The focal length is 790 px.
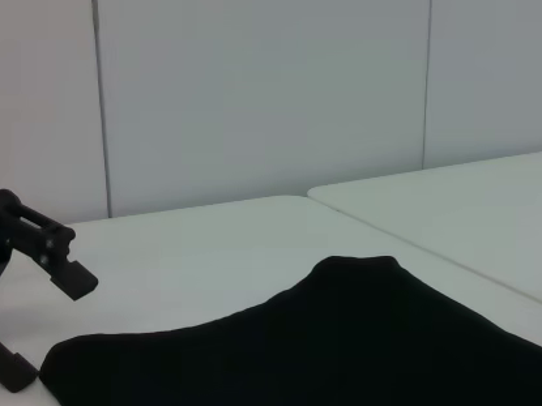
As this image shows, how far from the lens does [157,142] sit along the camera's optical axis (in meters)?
0.793

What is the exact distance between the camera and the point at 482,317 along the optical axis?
0.531 metres

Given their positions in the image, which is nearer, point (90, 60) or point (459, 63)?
point (90, 60)

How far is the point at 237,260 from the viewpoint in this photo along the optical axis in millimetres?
656

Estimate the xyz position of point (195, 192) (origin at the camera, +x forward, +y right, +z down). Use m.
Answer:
(0.828, -0.079, -0.011)

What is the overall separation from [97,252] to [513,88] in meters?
0.581

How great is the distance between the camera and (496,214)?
0.769 meters

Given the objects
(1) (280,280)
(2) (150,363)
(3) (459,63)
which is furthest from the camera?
(3) (459,63)

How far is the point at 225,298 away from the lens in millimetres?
580

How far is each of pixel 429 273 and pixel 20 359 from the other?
0.310 m

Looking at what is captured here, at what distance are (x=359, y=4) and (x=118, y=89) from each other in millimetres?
278

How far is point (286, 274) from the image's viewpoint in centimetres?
62.2

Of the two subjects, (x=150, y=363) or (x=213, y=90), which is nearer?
(x=150, y=363)

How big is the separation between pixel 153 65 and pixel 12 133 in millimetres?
143

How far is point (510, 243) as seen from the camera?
68.5cm

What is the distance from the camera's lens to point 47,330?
534 millimetres

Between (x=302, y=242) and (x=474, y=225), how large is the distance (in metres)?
0.169

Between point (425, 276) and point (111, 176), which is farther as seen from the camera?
point (111, 176)

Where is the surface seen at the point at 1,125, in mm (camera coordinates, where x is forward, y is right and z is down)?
(722, -238, -69)

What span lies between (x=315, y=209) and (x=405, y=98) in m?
0.208

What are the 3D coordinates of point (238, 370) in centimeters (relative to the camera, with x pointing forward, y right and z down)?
(46.2, -1.9, 9.7)

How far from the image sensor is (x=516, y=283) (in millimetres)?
593

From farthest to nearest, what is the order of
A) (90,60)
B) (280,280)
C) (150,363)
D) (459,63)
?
1. (459,63)
2. (90,60)
3. (280,280)
4. (150,363)
